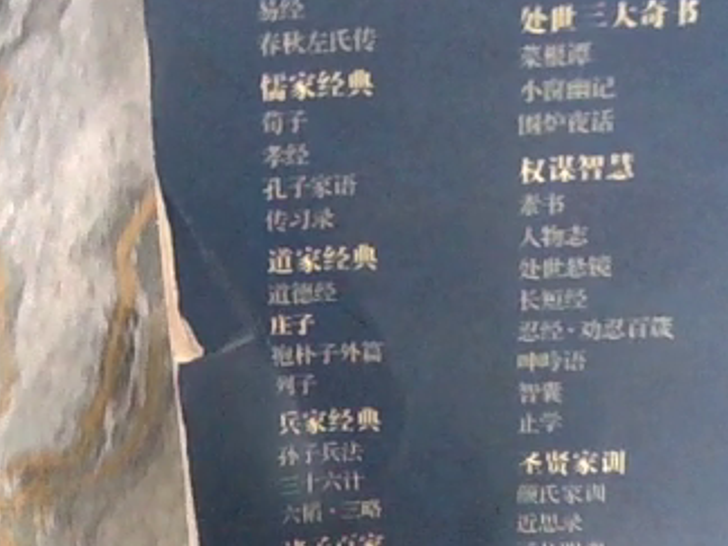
Where along the depth axis is the dark blue book located at x=589, y=281, counting from the camera?
A) 6 centimetres
B) 15 centimetres
C) 9 centimetres
-> C)
Checking: how far is point x=185, y=151 from my camera right now?
A) 13 centimetres
B) 30 centimetres
C) 20 centimetres
D) 9 centimetres
-> D)
For this image, determine the depth of point x=82, y=41.
A) 10 centimetres
B) 6 centimetres
-> A)
